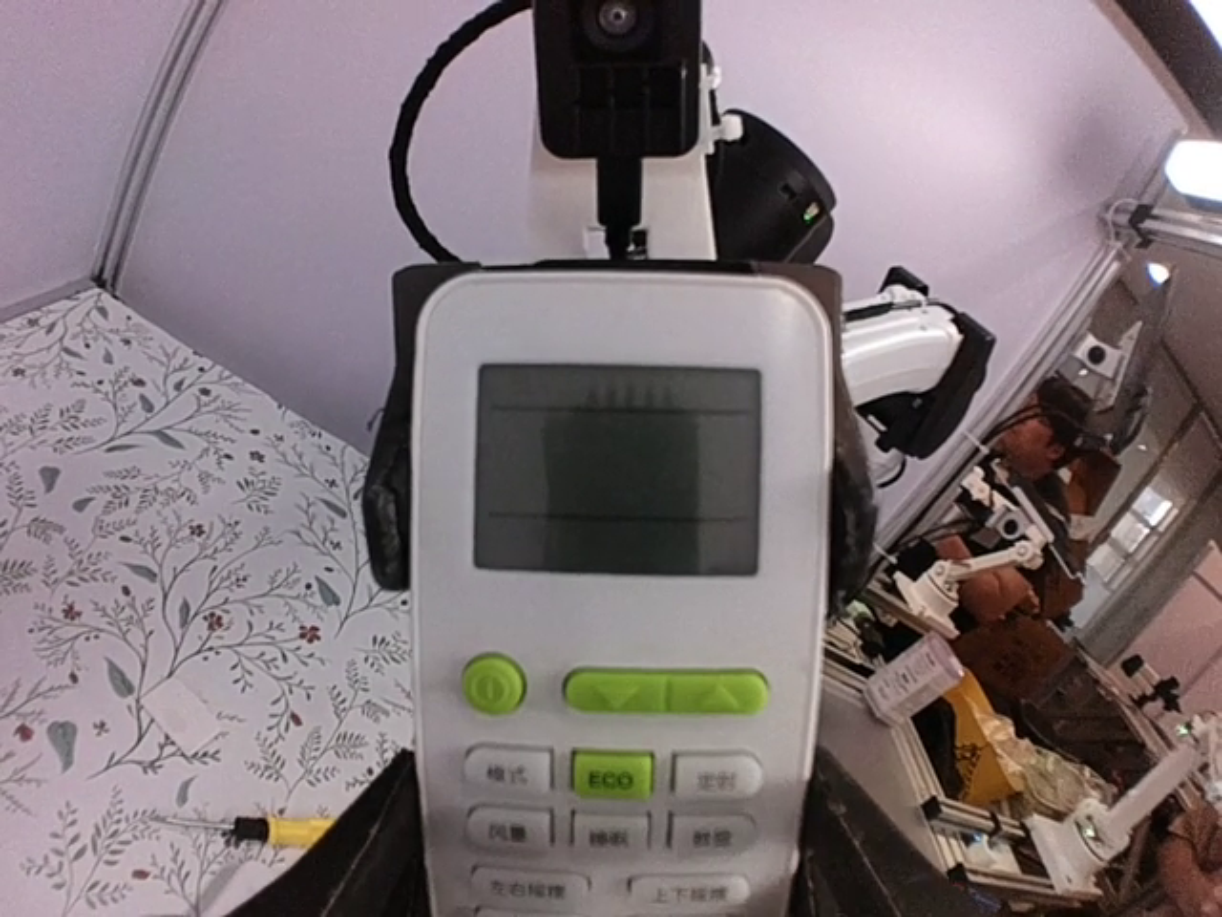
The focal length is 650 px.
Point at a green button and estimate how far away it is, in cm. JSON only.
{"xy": [604, 774], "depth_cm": 7.8}
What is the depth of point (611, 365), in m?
0.08
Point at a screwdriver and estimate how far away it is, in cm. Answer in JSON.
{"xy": [277, 831], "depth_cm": 29.4}
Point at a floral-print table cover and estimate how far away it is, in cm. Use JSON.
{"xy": [184, 543], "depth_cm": 42.8}
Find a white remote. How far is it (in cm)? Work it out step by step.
Pixel: (621, 491)
Edges: (414, 591), (823, 598)
Span in the image = sqrt((823 - 414)^2 + (598 - 591)^2) = 409 px
Real span ≈ 5.2 cm
Distance = focal length * real span / span in the image = 650 * 5.2 / 409 = 8.3 cm
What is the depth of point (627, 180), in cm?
13.7
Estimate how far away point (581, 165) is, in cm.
13.6
